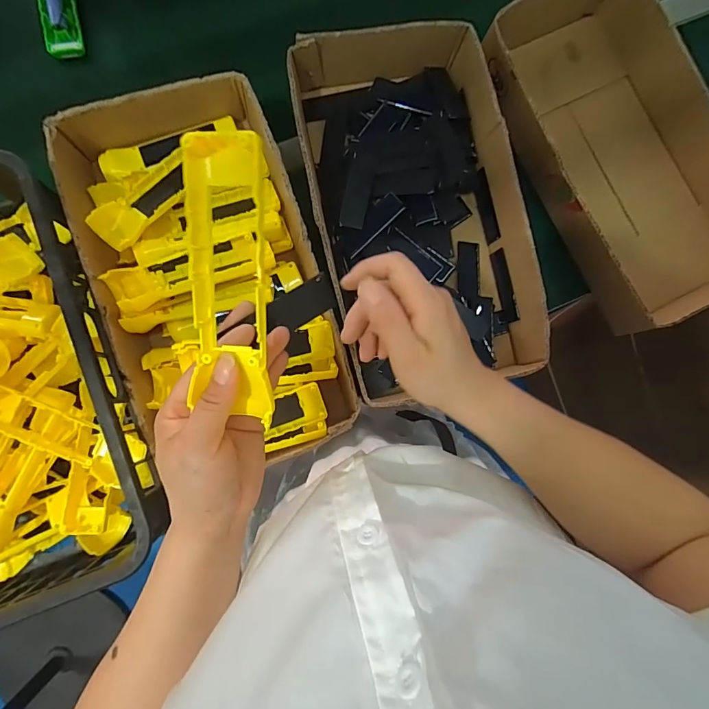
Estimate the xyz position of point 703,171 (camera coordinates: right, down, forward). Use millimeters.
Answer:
(477, -251, 579)

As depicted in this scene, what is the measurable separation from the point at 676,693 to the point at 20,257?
628 mm

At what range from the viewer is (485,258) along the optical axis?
55.7cm

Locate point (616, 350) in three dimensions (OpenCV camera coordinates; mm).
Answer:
(544, -8, 880)

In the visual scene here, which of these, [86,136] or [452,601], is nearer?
[452,601]

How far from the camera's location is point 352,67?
0.534m

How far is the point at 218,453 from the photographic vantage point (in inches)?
9.74

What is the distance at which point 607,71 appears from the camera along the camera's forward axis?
60.2 cm

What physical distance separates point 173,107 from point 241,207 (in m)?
0.134

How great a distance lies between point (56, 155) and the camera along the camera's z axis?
0.452 meters

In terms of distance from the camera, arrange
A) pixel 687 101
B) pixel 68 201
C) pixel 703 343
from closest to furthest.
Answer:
pixel 68 201 < pixel 687 101 < pixel 703 343

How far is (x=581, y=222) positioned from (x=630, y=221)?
0.127 meters

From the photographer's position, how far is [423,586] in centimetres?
21.6

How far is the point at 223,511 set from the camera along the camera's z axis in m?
0.257

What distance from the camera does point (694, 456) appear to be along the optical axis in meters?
0.746

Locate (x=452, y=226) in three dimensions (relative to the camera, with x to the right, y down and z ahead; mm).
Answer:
(128, -168, 555)

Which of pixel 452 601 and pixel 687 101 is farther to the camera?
pixel 687 101

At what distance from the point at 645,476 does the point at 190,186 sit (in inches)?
13.71

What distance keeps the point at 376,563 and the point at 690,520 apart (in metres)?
0.220

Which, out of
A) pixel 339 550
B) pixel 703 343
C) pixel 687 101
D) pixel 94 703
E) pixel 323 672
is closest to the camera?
pixel 323 672

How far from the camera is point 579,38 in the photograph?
1.968 feet

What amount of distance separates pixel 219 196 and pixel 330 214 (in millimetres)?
135

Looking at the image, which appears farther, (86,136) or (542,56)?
(542,56)
